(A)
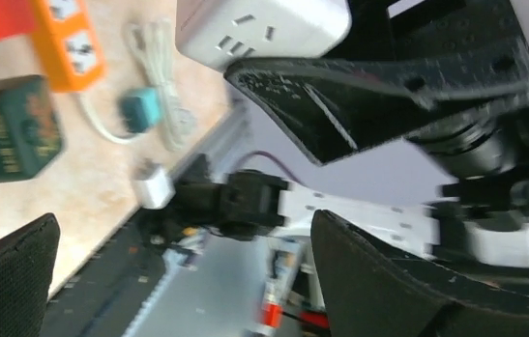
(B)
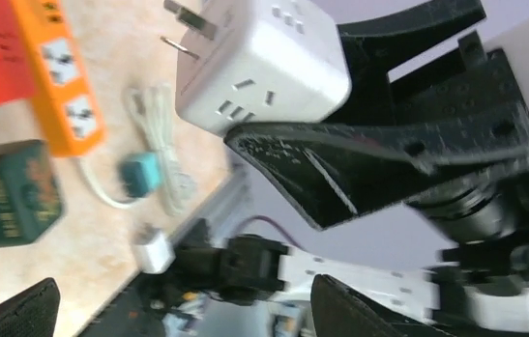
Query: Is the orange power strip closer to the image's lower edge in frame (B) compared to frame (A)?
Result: Yes.
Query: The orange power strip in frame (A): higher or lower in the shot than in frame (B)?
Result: Higher.
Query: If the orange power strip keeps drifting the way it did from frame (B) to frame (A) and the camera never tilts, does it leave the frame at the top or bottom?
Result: Top.
